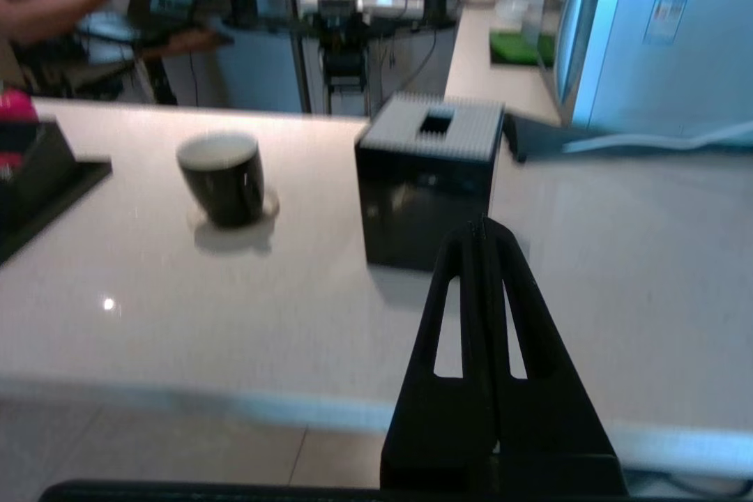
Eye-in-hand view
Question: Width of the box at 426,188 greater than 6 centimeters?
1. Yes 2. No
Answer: 1.

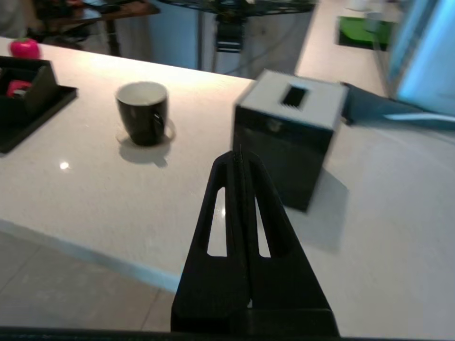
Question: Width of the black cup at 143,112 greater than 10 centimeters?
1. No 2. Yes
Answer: 1.

